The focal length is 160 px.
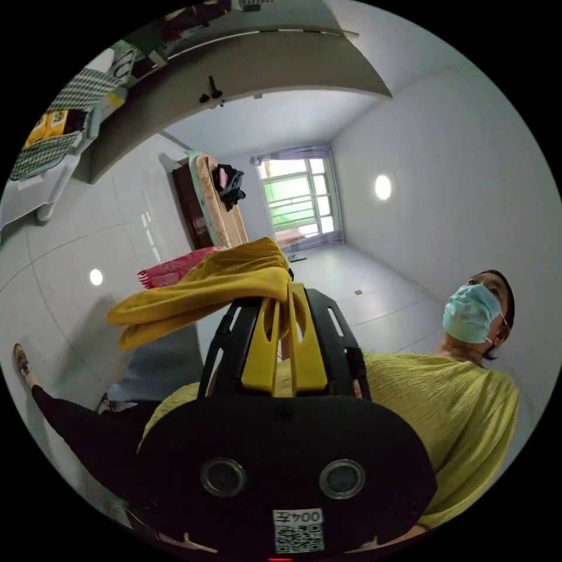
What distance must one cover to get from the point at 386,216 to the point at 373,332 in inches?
95.28

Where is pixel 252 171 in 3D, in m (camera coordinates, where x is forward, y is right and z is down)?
(3.765, -0.841, -3.084)

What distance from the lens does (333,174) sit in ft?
13.416

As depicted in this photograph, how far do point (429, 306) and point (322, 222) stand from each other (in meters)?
3.971

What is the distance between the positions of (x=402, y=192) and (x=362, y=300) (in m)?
2.057

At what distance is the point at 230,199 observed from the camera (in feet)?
8.212

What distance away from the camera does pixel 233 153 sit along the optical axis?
10.613 feet

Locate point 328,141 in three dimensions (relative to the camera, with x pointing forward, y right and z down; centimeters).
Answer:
(349.4, 125.7, -408.2)

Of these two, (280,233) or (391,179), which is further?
(280,233)

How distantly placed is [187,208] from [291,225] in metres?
3.305

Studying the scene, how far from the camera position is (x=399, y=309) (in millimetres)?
2195

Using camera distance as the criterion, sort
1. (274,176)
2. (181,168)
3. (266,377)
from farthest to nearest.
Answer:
(274,176) > (181,168) > (266,377)

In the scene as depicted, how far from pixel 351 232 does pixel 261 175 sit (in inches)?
121.15

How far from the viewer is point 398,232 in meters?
2.657

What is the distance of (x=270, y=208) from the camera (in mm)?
4568

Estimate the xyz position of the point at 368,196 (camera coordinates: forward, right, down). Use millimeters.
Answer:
(3148, 1930, -2045)

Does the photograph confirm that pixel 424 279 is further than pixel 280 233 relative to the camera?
No

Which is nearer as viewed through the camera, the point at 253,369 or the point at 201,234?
the point at 253,369

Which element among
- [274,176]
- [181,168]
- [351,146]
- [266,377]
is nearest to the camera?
[266,377]

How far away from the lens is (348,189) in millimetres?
3777

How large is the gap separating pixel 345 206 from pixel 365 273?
228.2cm

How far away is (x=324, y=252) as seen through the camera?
15.842ft

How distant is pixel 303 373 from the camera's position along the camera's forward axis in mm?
65
